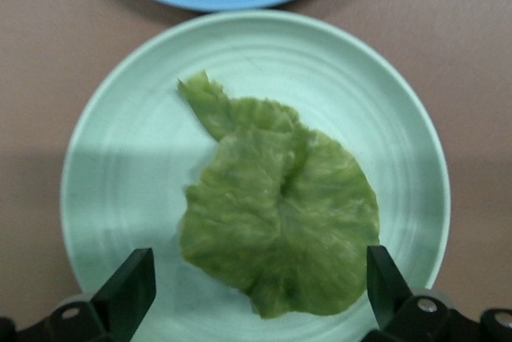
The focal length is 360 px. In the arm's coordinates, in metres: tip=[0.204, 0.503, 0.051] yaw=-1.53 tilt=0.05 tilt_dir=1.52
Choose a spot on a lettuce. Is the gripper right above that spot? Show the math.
Lettuce: at (279, 223)
Spot straight below the gripper: (266, 227)
Gap right in the picture ~ 0.007 m
Gap up in the picture ~ 0.003 m
Picture right, in the arm's axes = (cos(yaw), sin(yaw)) = (cos(-1.53), sin(-1.53)) = (0.041, -0.999)
Picture up, in the arm's axes = (-sin(yaw), cos(yaw)) = (0.999, 0.041)
Move = gap right * picture right + gap up * picture up = 0.007 * (0.041, -0.999) + 0.003 * (0.999, 0.041) = (0.003, -0.007) m
New position = tip + move = (0.204, 0.503) + (0.003, -0.007) = (0.207, 0.496) m
Distance to move = sqrt(0.003**2 + (-0.007)**2) = 0.008 m
Lined up (within 0.02 m)? 0.008 < 0.02, so yes
